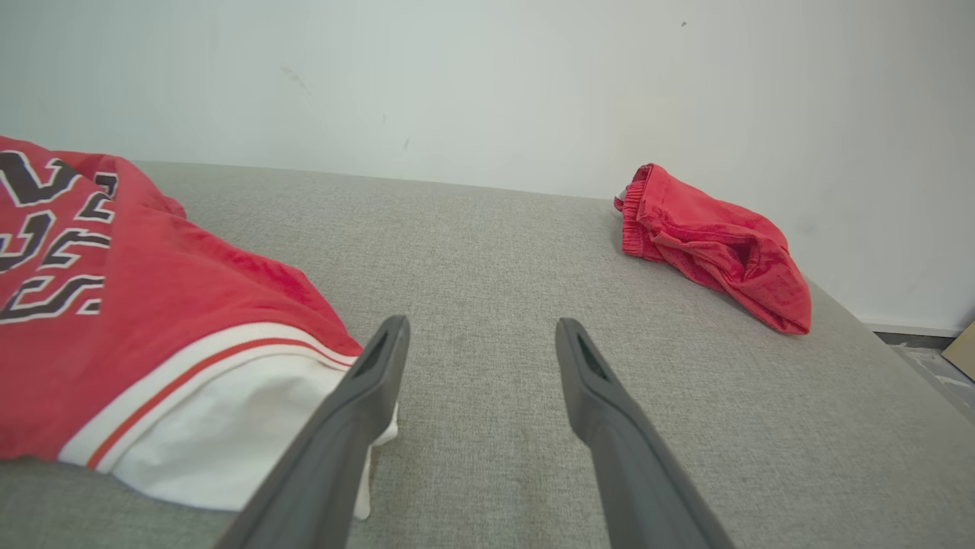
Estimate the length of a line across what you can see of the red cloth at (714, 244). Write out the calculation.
Real span ≈ 14.7 cm
Endpoints: (625, 199), (809, 293)
Span in the image = √((809 - 625)² + (293 - 199)²) = 207 px
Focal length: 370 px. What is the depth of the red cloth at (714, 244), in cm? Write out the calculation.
Distance from the camera = focal length · real span / span in the image = 370 · 14.7 / 207 = 26.3 cm
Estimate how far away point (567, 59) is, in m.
0.524
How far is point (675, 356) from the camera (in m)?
0.224
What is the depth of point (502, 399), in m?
0.187
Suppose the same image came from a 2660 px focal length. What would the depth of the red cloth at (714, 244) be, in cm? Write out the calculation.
Distance from the camera = focal length · real span / span in the image = 2660 · 14.7 / 207 = 188.9 cm
